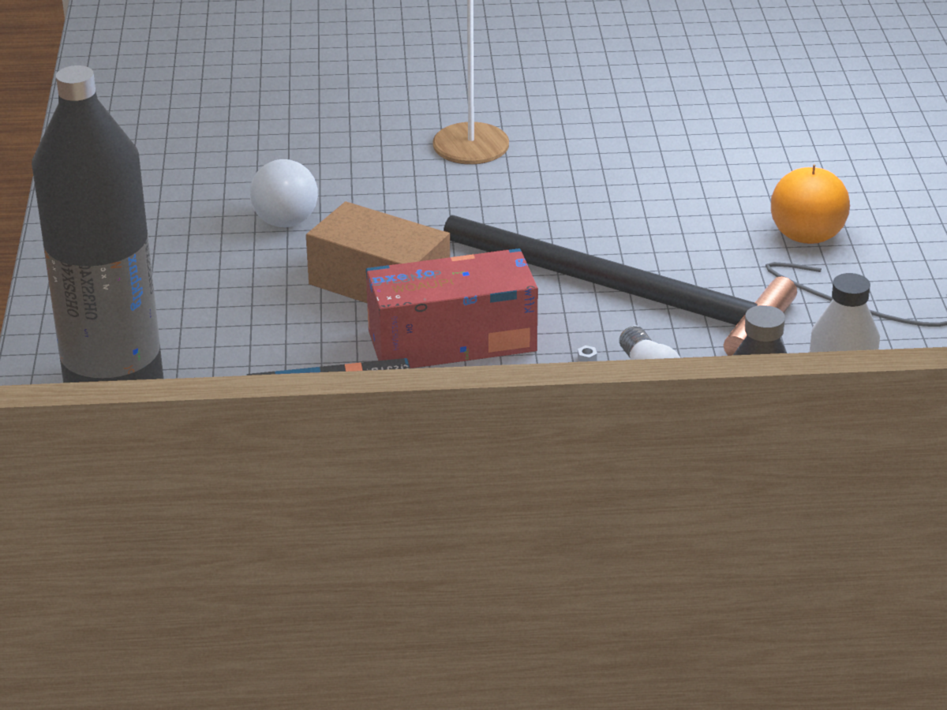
The distance between the lens and the ball is 7 ft.
